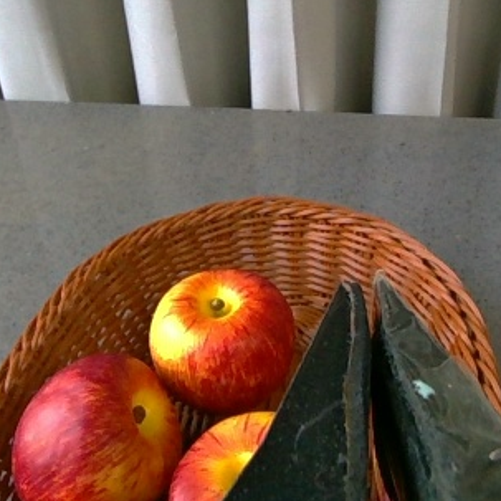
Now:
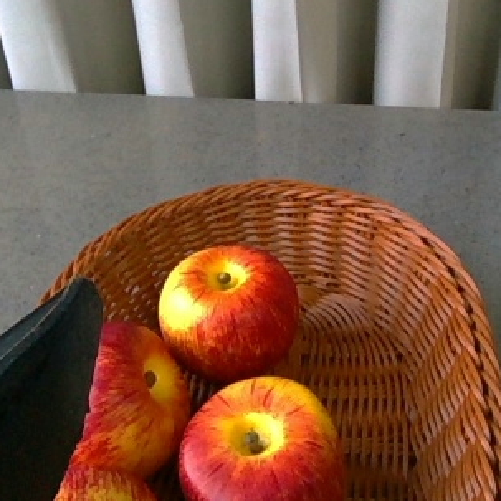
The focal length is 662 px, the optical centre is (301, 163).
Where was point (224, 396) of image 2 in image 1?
[216, 433]
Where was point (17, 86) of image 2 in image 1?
[8, 96]
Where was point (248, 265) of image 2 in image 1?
[242, 290]
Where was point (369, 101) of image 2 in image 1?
[368, 110]
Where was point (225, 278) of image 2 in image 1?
[218, 305]
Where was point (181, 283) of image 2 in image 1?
[172, 311]
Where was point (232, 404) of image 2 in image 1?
[224, 442]
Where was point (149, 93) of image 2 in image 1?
[144, 102]
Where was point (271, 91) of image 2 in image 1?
[269, 100]
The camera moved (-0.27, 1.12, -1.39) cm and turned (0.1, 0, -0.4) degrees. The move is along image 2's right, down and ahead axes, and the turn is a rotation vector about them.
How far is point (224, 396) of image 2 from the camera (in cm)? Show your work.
In image 1: (216, 433)
Lens distortion: small
Corrected for the turn = (216, 433) rotated by (-0.1, 0, 0.4) degrees = (214, 434)
Shift in y = 434 - 396 = 38 px
Pixels from centre = 434 - 163 = 271 px
Depth = (focal length * move down - pixels from centre * move ahead) / shift = (662 * 1.12 - 271 * (-1.39)) / 38 = (741.44 - (-376.69)) / 38 = 1118.13 / 38 = 29.4 cm
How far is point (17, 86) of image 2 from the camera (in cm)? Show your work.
In image 1: (8, 96)
Lens distortion: small
Corrected for the turn = (8, 96) rotated by (-0.1, 0, 0.4) degrees = (9, 95)
Shift in y = 95 - 86 = 9 px, too small to triangulate
Depth by eye ~ 73.4 cm
